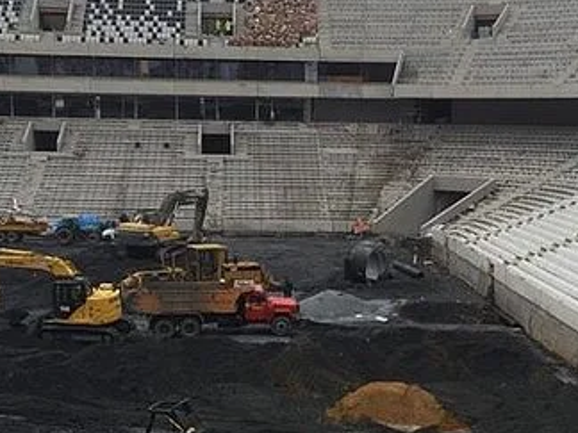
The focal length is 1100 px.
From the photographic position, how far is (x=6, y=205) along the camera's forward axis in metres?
44.3

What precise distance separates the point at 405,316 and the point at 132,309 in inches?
286

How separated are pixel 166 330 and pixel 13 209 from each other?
19.2 metres

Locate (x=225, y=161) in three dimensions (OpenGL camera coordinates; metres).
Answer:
(-2.69, 2.33, -47.80)

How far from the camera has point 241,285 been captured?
2651 centimetres

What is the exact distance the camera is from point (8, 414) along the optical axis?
67.0 feet

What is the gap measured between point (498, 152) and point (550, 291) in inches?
787

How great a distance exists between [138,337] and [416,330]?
654 cm

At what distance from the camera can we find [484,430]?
63.0ft

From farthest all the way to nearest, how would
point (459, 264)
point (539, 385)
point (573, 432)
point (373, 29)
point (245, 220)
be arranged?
1. point (373, 29)
2. point (245, 220)
3. point (459, 264)
4. point (539, 385)
5. point (573, 432)

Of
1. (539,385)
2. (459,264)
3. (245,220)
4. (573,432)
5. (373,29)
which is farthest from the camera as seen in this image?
(373,29)

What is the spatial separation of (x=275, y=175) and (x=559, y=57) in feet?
42.4

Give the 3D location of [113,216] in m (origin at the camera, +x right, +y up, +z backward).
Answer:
(-6.81, -0.03, -43.45)

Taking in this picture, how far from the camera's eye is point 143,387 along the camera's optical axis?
21920 mm

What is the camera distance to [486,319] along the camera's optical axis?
28670 mm

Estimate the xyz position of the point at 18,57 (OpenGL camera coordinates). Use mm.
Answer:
(-11856, 6915, -50002)

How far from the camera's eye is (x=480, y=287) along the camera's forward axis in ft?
106

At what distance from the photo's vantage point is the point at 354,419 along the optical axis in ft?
64.3

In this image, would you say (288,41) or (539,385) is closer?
(539,385)

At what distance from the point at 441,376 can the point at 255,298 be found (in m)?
5.45

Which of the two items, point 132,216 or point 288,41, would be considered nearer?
point 132,216

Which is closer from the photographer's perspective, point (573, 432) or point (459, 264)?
point (573, 432)

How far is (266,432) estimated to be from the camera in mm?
19142
